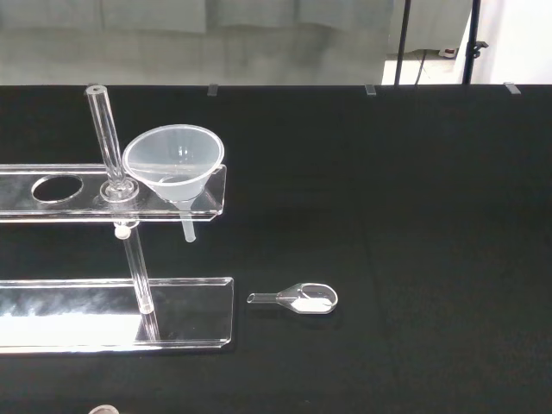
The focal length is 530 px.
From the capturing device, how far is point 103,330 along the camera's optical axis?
1.945 ft

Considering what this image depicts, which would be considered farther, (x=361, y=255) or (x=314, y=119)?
(x=314, y=119)

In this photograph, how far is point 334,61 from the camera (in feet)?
4.644

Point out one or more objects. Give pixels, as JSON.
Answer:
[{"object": "transparent funnel stand", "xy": [77, 315]}, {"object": "small clear scoop", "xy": [301, 300]}]

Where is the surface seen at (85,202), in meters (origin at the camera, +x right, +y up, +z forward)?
(-0.176, 0.005, 0.484)

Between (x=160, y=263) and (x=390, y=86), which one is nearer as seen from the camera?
(x=160, y=263)

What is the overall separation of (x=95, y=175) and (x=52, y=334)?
0.202 metres

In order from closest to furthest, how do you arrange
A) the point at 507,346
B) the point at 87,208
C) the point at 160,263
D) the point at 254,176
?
the point at 87,208
the point at 507,346
the point at 160,263
the point at 254,176

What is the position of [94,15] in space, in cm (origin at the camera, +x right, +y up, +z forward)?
(-43.4, 45.4, 125.7)

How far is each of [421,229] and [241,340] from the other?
303 mm

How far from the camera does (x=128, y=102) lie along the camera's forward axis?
3.217ft

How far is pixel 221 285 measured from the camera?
64.6 cm

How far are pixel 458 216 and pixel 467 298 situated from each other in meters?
0.155

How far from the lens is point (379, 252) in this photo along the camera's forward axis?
27.47 inches

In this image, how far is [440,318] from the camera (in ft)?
2.028

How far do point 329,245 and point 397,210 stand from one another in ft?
0.422

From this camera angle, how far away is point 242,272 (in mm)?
665

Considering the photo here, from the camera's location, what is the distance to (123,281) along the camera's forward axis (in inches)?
25.51
